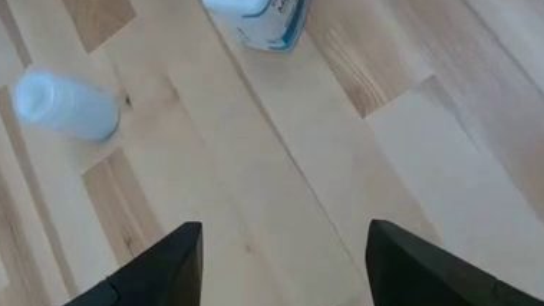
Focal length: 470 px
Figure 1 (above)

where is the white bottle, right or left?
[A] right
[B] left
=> [B] left
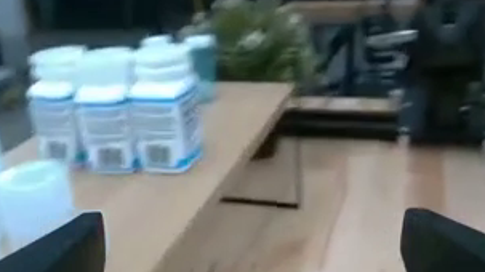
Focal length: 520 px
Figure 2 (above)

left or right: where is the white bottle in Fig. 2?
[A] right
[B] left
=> [B] left
